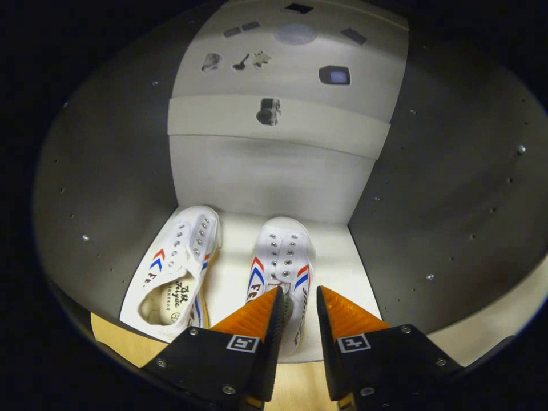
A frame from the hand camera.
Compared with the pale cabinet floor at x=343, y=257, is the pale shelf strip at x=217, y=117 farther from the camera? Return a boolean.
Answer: False
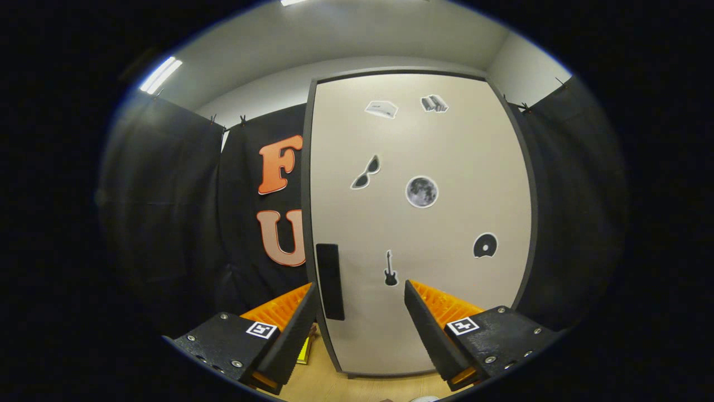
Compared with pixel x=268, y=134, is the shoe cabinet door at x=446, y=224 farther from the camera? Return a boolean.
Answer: False
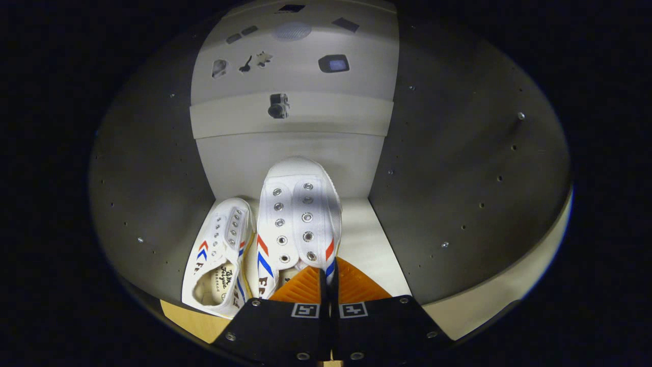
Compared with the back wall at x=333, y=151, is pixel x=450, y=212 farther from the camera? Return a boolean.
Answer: False
